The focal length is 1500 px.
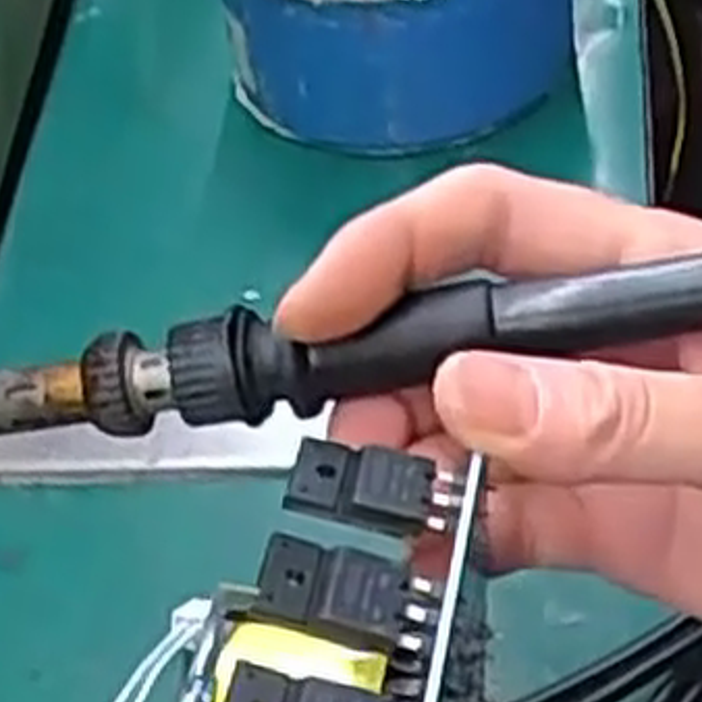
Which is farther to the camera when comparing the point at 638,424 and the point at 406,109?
the point at 406,109

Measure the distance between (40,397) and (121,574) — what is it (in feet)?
0.441

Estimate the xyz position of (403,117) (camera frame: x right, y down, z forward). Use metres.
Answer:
(0.018, -0.079, 0.513)

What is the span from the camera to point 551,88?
53.9 centimetres

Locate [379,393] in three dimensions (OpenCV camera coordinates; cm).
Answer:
(0.5, 0.8, 26.7)

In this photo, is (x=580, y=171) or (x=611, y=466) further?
(x=580, y=171)

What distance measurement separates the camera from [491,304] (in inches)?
10.31

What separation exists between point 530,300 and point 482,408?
0.032 m

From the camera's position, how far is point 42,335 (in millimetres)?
510

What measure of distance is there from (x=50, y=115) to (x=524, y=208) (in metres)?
0.330

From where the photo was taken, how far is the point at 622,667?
34.2 cm

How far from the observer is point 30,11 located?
0.548 meters

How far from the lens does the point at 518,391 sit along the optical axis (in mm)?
238

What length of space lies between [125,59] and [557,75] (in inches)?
6.99

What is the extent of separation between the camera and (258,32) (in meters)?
0.508

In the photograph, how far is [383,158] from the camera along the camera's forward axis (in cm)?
52.4

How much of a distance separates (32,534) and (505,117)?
0.222 meters

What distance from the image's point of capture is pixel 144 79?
60.1cm

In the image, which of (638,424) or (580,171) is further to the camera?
(580,171)

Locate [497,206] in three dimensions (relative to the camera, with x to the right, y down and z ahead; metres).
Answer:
(0.026, -0.025, 0.263)

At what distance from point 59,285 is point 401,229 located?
271mm
